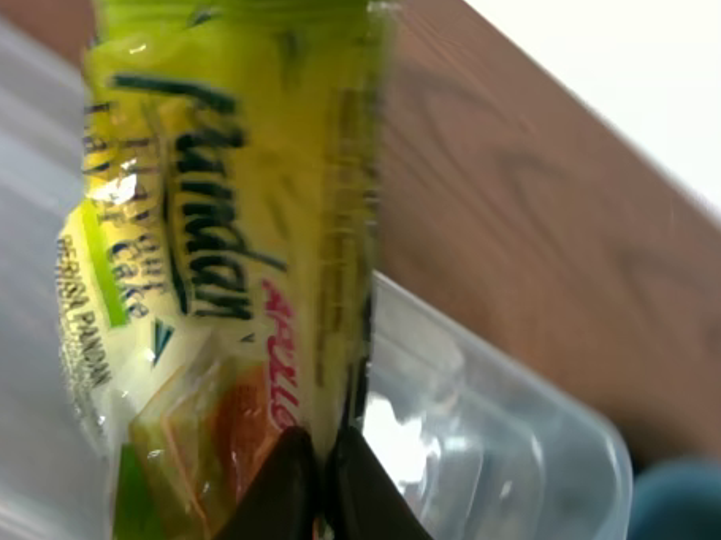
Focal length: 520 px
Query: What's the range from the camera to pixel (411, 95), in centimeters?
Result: 34.9
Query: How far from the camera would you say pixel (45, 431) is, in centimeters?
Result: 19.7
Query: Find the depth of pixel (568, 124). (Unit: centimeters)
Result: 41.2
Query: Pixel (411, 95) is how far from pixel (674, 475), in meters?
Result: 0.276
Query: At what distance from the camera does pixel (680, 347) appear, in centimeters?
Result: 39.7
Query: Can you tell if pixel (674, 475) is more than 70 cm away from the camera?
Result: no
